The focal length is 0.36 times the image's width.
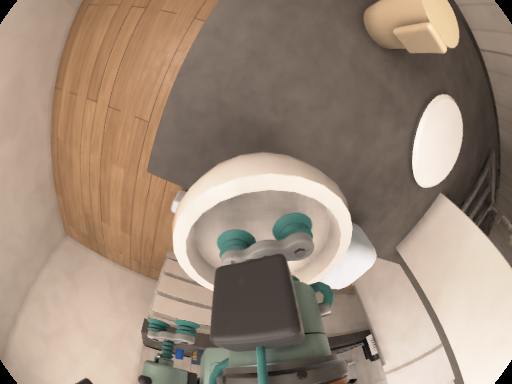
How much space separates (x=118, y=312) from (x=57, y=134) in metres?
1.97

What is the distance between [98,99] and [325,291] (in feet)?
5.31

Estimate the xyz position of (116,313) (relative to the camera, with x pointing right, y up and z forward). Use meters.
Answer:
(-1.575, -1.372, 1.334)

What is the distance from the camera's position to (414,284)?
132.5cm

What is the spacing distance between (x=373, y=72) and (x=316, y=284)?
12.88 inches

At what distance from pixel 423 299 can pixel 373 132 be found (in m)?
2.19

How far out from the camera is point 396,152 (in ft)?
0.98

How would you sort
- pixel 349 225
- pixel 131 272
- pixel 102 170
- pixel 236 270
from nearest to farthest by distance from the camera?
1. pixel 236 270
2. pixel 349 225
3. pixel 102 170
4. pixel 131 272

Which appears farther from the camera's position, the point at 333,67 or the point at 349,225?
the point at 333,67

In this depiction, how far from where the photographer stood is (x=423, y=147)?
0.900 ft

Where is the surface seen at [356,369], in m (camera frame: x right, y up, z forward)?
(1.701, -3.005, 1.734)

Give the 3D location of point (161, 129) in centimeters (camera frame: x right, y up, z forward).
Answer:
(-15.1, 10.0, 25.6)

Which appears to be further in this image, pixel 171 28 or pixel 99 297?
pixel 99 297

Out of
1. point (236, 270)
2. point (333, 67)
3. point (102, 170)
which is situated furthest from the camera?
point (102, 170)

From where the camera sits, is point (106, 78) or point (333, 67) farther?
point (106, 78)

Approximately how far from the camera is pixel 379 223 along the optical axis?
0.40 m

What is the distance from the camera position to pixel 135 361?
40.16 inches

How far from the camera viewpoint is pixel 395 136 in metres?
0.28

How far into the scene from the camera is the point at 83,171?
115.3cm

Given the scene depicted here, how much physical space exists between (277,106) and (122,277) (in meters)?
2.57

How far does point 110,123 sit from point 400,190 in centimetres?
164.1

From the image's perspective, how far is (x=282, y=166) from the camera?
125mm

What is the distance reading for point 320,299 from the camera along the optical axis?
82.18 inches
